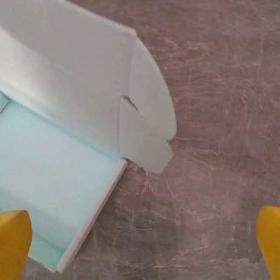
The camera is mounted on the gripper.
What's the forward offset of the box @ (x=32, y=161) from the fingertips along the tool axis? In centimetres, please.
14.0 centimetres

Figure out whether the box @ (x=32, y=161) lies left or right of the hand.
left

